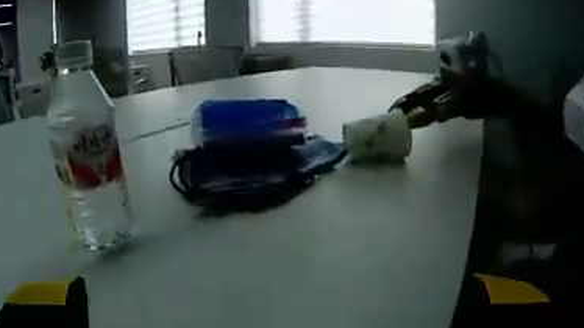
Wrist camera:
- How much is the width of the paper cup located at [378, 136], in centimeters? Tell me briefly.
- The real-world width of the paper cup located at [378, 136] is close to 6cm.
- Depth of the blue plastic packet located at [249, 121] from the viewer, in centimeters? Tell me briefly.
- The blue plastic packet located at [249, 121] lies at roughly 42cm from the camera.
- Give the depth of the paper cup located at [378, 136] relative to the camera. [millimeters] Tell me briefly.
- The range from the camera to the paper cup located at [378, 136] is 431mm.
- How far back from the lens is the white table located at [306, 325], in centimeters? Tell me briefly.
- The camera is separated from the white table located at [306, 325] by 18cm.
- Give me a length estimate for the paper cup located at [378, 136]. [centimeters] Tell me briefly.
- Tip to tip, the paper cup located at [378, 136] measures about 10cm.
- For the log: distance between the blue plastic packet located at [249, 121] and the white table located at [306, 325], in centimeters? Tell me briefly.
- Straight-line distance, the blue plastic packet located at [249, 121] to the white table located at [306, 325]: 28cm.
